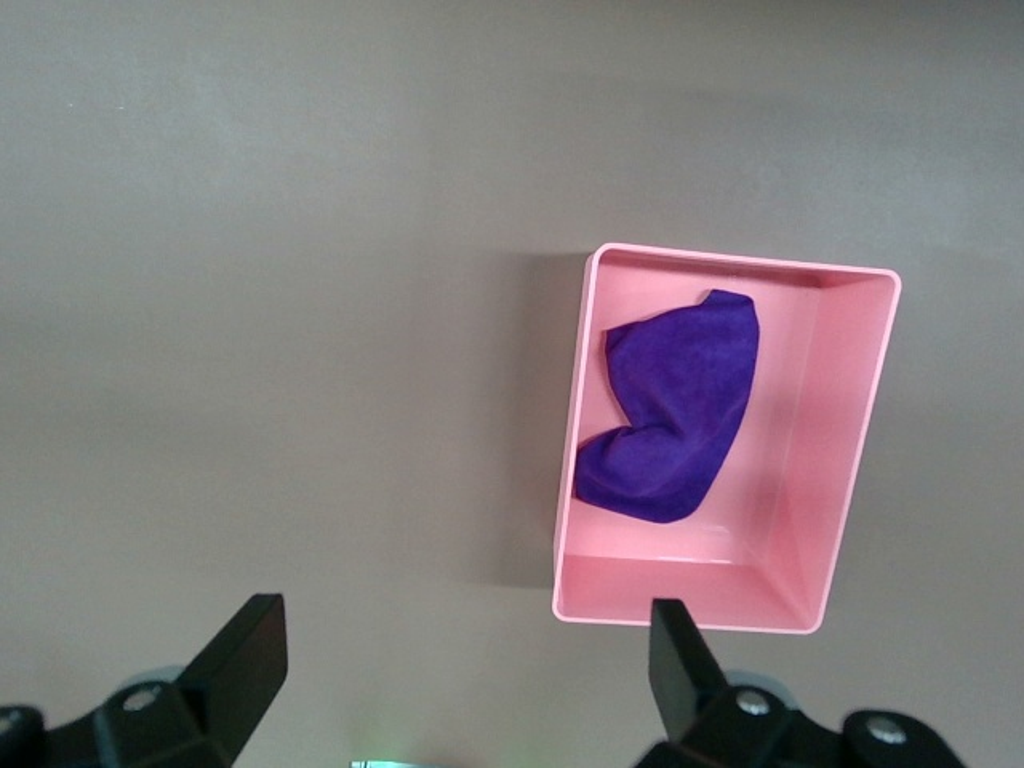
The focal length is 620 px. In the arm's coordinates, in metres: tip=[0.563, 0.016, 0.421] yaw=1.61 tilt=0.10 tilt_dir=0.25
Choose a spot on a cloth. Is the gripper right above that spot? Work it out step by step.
Cloth: pixel (671, 408)
Spot straight below the gripper: (490, 355)
Error right in the picture ≈ 0.158 m
Error up in the picture ≈ -0.042 m
Picture right, in the arm's axes = (cos(yaw), sin(yaw)) = (cos(1.61), sin(1.61)) = (-0.039, 0.999)
Picture up, in the arm's axes = (-sin(yaw), cos(yaw)) = (-0.999, -0.039)
Move = error right × picture right + error up × picture up = 0.158 × (-0.039, 0.999) + (-0.042) × (-0.999, -0.039) = (0.036, 0.159) m
Target = tip + move = (0.563, 0.016) + (0.036, 0.159) = (0.599, 0.175) m
Distance to move = √(0.036² + 0.159²) = 0.163 m
Lined up (within 0.02 m)? 0.163 ≥ 0.02, so no
